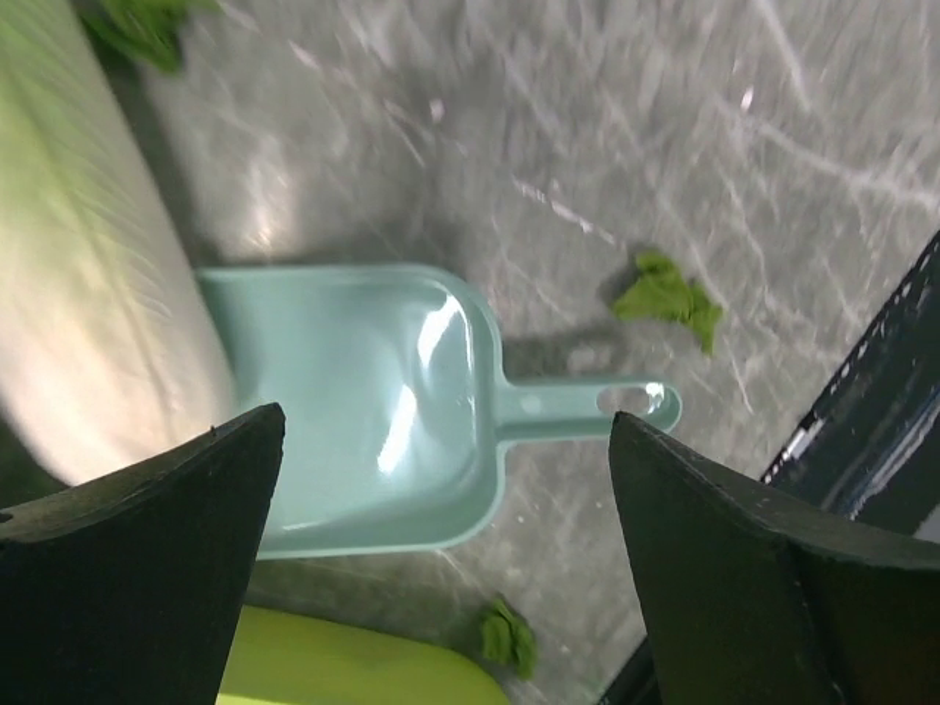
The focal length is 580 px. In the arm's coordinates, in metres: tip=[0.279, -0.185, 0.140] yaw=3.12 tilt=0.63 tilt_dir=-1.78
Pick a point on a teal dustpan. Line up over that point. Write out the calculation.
Teal dustpan: at (379, 359)
Going straight down, the gripper lands at: (421, 325)
Offset right in the image ≈ -0.020 m
Offset up in the image ≈ -0.016 m
Image right, in the arm's axes = (cos(yaw), sin(yaw)) = (cos(3.12), sin(3.12)) = (-1.000, 0.022)
Image up, in the arm's axes = (-sin(yaw), cos(yaw)) = (-0.022, -1.000)
Move = offset right × image right + offset up × image up = -0.020 × (-1.000, 0.022) + (-0.016) × (-0.022, -1.000) = (0.020, 0.016) m
Target = tip + move = (0.279, -0.185) + (0.020, 0.016) = (0.299, -0.169) m
Length of the move = √(0.020² + 0.016²) = 0.026 m
Lined up before moving (within 0.02 m)? 0.026 ≥ 0.02, so no
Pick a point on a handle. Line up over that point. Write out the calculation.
Handle: at (555, 410)
Going straight down, the gripper lands at: (421, 325)
Offset right in the image ≈ 0.059 m
Offset up in the image ≈ -0.035 m
Image right, in the arm's axes = (cos(yaw), sin(yaw)) = (cos(3.12), sin(3.12)) = (-1.000, 0.022)
Image up, in the arm's axes = (-sin(yaw), cos(yaw)) = (-0.022, -1.000)
Move = offset right × image right + offset up × image up = 0.059 × (-1.000, 0.022) + (-0.035) × (-0.022, -1.000) = (-0.058, 0.036) m
Target = tip + move = (0.279, -0.185) + (-0.058, 0.036) = (0.221, -0.149) m
Length of the move = √((-0.058)² + 0.036²) = 0.068 m
Lined up before moving (within 0.02 m)? 0.068 ≥ 0.02, so no
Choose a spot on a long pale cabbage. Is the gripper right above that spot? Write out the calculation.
Long pale cabbage: at (115, 370)
Going straight down, the gripper lands at: (421, 325)
Offset right in the image ≈ -0.106 m
Offset up in the image ≈ 0.001 m
Image right, in the arm's axes = (cos(yaw), sin(yaw)) = (cos(3.12), sin(3.12)) = (-1.000, 0.022)
Image up, in the arm's axes = (-sin(yaw), cos(yaw)) = (-0.022, -1.000)
Move = offset right × image right + offset up × image up = -0.106 × (-1.000, 0.022) + 0.001 × (-0.022, -1.000) = (0.106, -0.003) m
Target = tip + move = (0.279, -0.185) + (0.106, -0.003) = (0.385, -0.188) m
Length of the move = √(0.106² + (-0.003)²) = 0.106 m
Lined up (within 0.02 m)? 0.106 ≥ 0.02, so no
